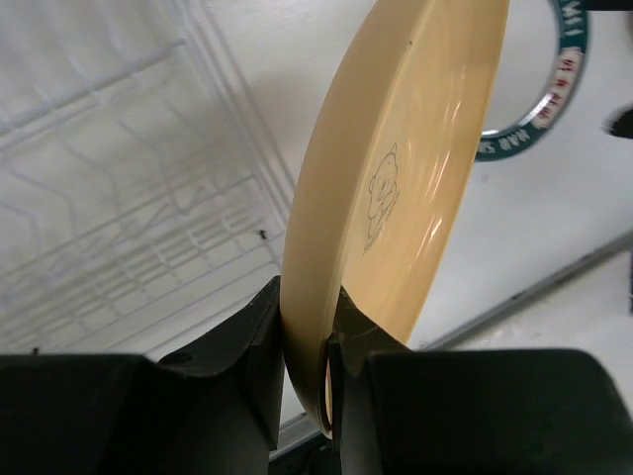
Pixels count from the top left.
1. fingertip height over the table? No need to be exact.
22 centimeters
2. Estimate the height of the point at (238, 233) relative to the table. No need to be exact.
0 centimeters
